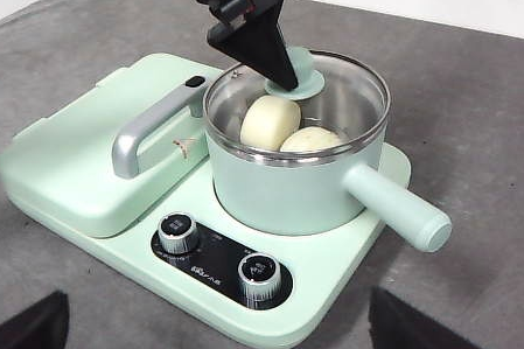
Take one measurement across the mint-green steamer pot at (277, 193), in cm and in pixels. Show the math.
Actual size ≈ 16.0 cm
Opposite edges: (319, 233), (339, 55)
Size in pixels = √((339 − 319)² + (233 − 55)²) = 179 px
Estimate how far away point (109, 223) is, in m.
0.462
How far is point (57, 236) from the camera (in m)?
0.558
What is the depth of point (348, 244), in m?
0.443
